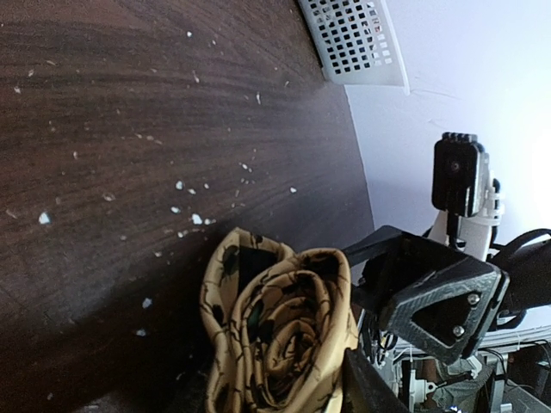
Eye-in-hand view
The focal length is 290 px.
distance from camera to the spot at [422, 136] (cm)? Roughly 53.2 cm from the viewpoint.
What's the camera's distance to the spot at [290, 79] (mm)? 237 mm.
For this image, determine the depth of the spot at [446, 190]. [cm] The camera is 17.6 cm from the spot at [446, 190].
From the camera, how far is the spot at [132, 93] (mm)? Close to 87 mm.
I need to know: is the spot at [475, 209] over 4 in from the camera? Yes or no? Yes
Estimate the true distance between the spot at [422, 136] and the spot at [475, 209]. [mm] About 431 mm, straight-line.
